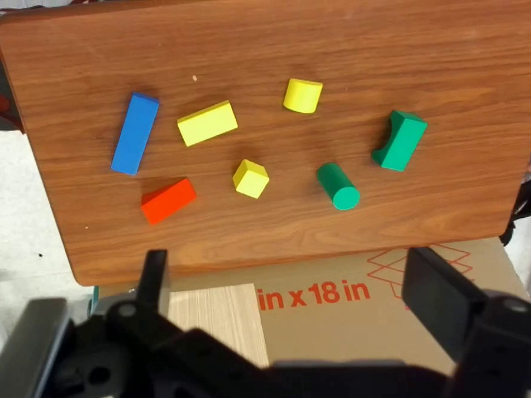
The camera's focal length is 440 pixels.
Width-wise, the yellow rounded block located at <303, 90> comes in at 36 mm.
